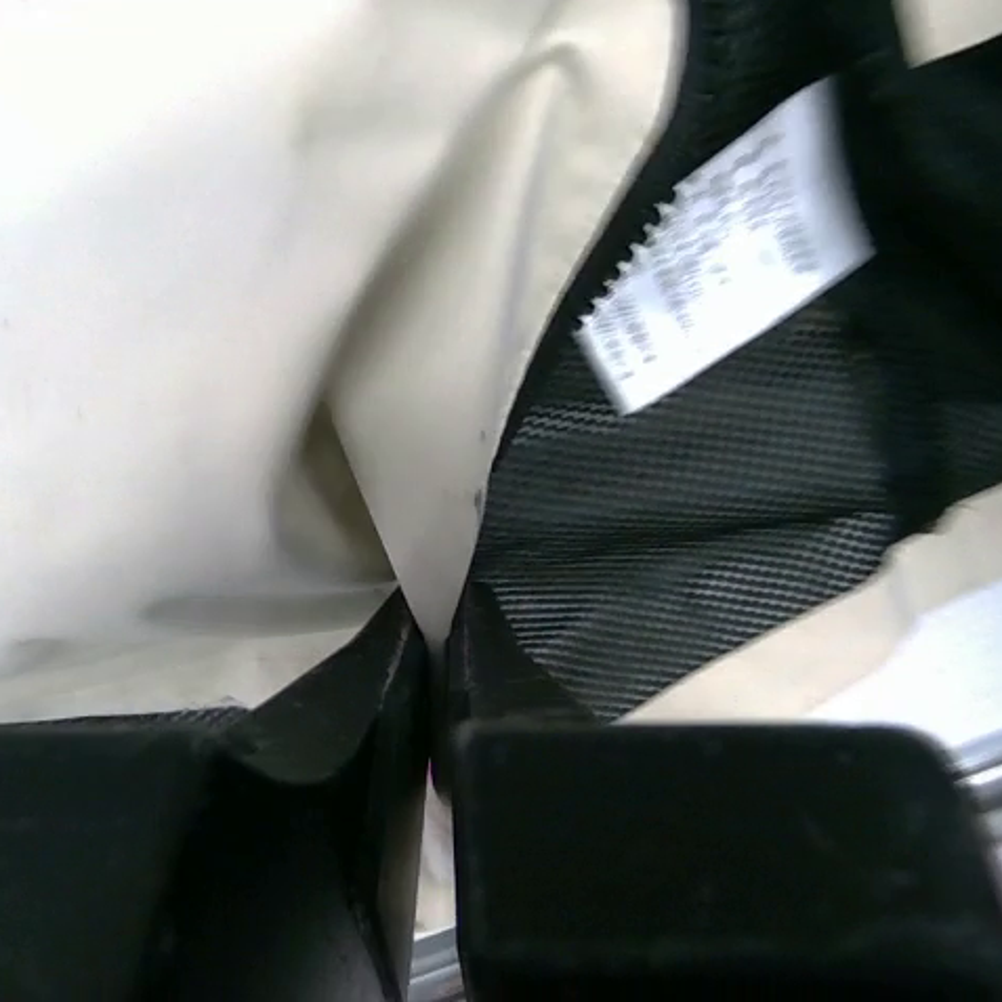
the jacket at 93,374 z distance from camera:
15.3 centimetres
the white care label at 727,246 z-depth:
16.1 centimetres
